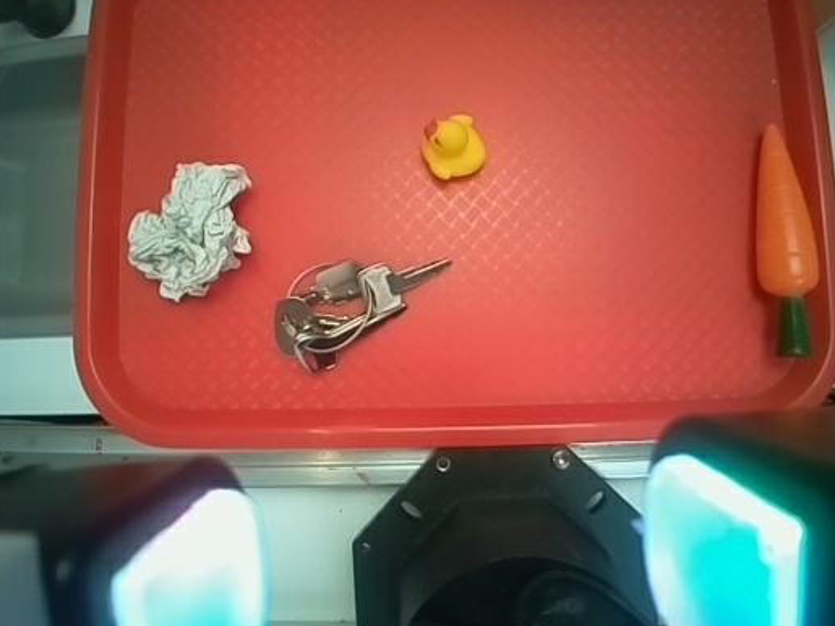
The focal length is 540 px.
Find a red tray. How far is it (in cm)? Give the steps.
Pixel: (615, 381)
Opposite edges: (81, 179), (834, 179)
Size in the image = 834 − 81 = 753 px
Physical size ≈ 41.3 cm
Distance from the camera = focal length × physical size ÷ size in the image = 540 × 41.3 ÷ 753 = 29.6 cm
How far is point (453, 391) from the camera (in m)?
0.286
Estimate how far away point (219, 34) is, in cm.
29.3
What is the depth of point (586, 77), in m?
0.298
